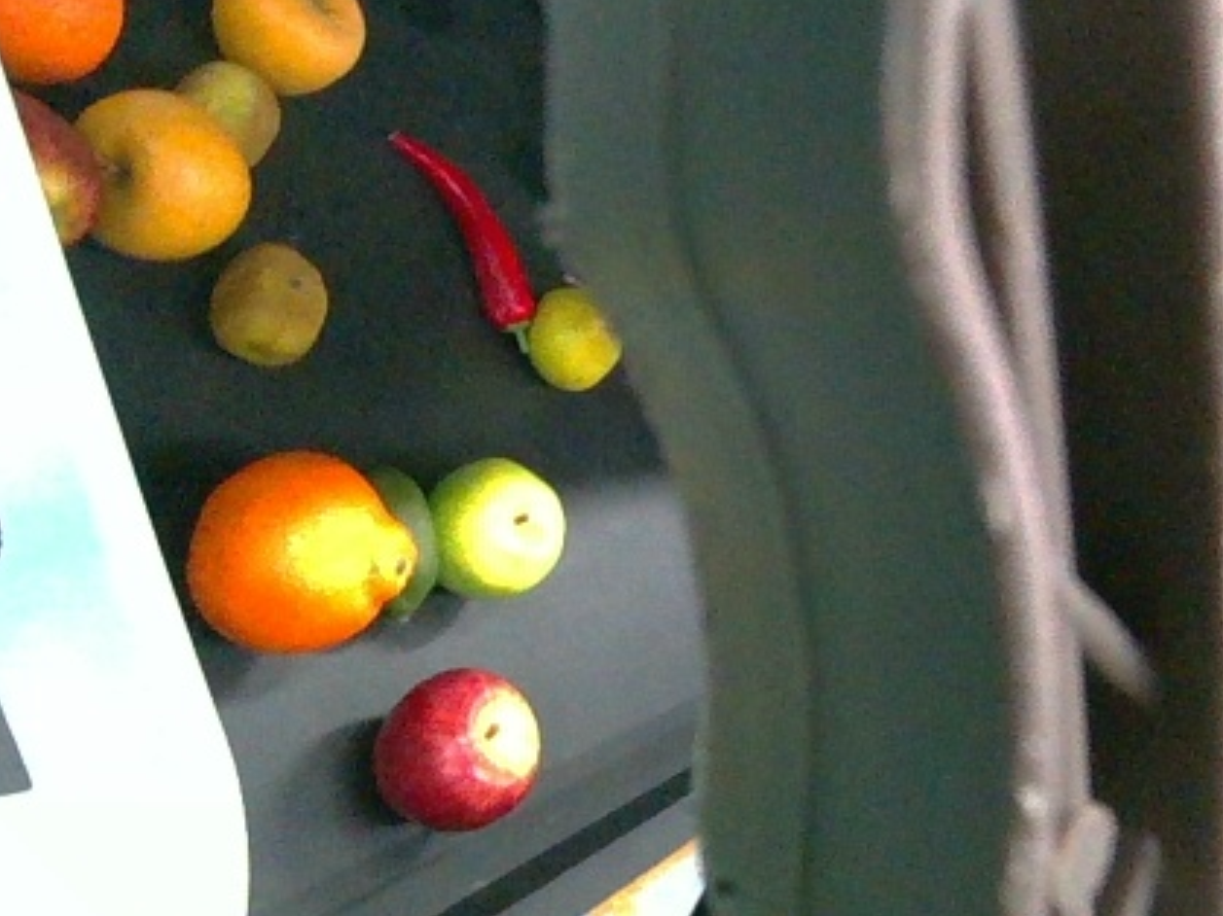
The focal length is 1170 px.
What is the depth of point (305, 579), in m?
0.518
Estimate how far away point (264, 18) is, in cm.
64.0
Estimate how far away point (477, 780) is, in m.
0.573
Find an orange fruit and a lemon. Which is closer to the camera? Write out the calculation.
Orange fruit: at (299, 558), depth: about 51.6 cm
Lemon: at (570, 334), depth: about 78.0 cm
Depths: 51.6 < 78.0
Answer: orange fruit
